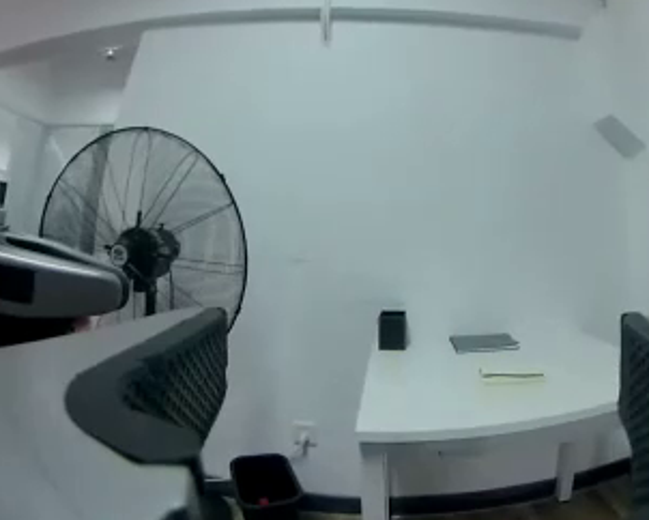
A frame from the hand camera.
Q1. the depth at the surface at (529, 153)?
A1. 112.3 cm

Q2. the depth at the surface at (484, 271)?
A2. 119.5 cm

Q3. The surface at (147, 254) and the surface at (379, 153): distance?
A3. 92.9 cm

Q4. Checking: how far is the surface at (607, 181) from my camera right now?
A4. 104.9 cm

